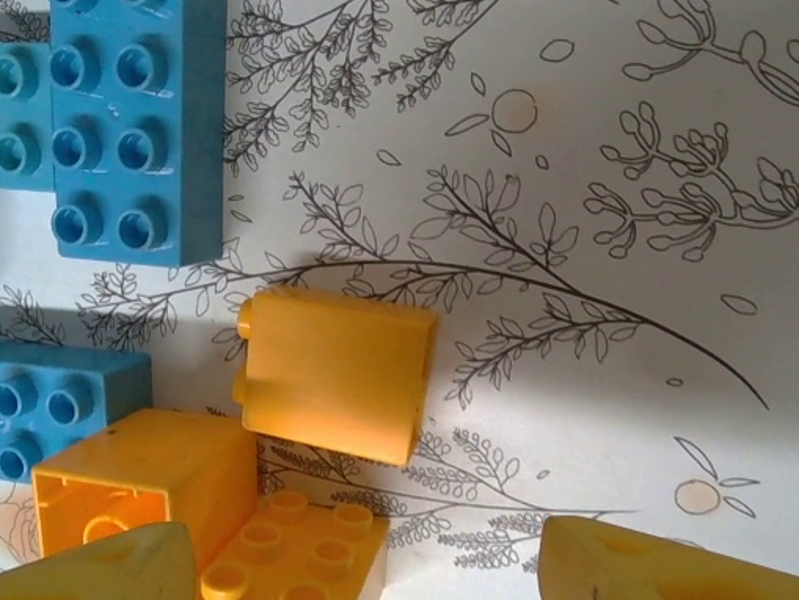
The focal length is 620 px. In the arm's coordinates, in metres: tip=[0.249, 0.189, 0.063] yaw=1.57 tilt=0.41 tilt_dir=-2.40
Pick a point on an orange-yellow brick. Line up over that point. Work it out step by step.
Orange-yellow brick: at (332, 377)
Going straight down, the gripper lands at: (415, 458)
Error right in the image: about -0.017 m
Error up in the image: about 0.017 m
Image right, in the arm's axes = (cos(yaw), sin(yaw)) = (cos(1.57), sin(1.57)) = (0.001, 1.000)
Image up, in the arm's axes = (-sin(yaw), cos(yaw)) = (-1.000, 0.001)
Move = error right * image right + error up * image up = -0.017 * (0.001, 1.000) + 0.017 * (-1.000, 0.001) = (-0.017, -0.017) m
Goal = tip + move = (0.249, 0.189) + (-0.017, -0.017) = (0.232, 0.172) m
Distance to move = sqrt((-0.017)^2 + (-0.017)^2) = 0.024 m
Lined up already (within 0.02 m)? 0.024 >= 0.02, so no
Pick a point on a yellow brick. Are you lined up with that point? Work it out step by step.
Yellow brick: at (157, 464)
Going straight down, the gripper lands at: (415, 458)
Error right in the image: about -0.048 m
Error up in the image: about 0.002 m
Image right, in the arm's axes = (cos(yaw), sin(yaw)) = (cos(1.57), sin(1.57)) = (0.001, 1.000)
Image up, in the arm's axes = (-sin(yaw), cos(yaw)) = (-1.000, 0.001)
Move = error right * image right + error up * image up = -0.048 * (0.001, 1.000) + 0.002 * (-1.000, 0.001) = (-0.002, -0.048) m
Goal = tip + move = (0.249, 0.189) + (-0.002, -0.048) = (0.247, 0.141) m
Distance to move = sqrt((-0.002)^2 + (-0.048)^2) = 0.048 m
Lined up (within 0.02 m)? 0.048 >= 0.02, so no
